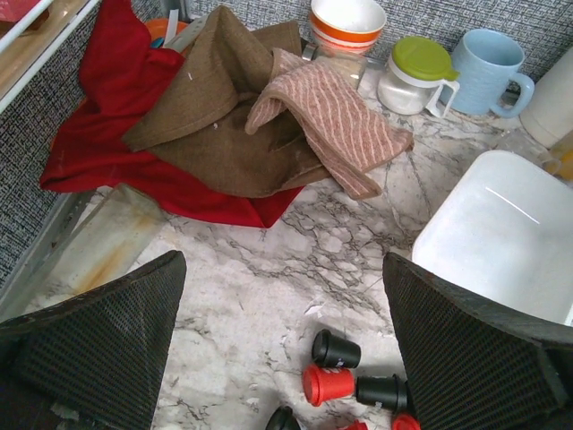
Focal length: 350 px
Prompt: In this image, which is closer: the surface at (384, 402) or the surface at (380, 27)?
Response: the surface at (384, 402)

Prompt: In this image, which is closer: the surface at (482, 146) or the surface at (408, 301)?
Response: the surface at (408, 301)

Prompt: In this image, which is closer: the surface at (368, 48) or the surface at (207, 169)?
Response: the surface at (207, 169)

Prompt: Tell me the distance between the camera and the surface at (175, 172). I need it in centimeters.
Response: about 41.3 cm

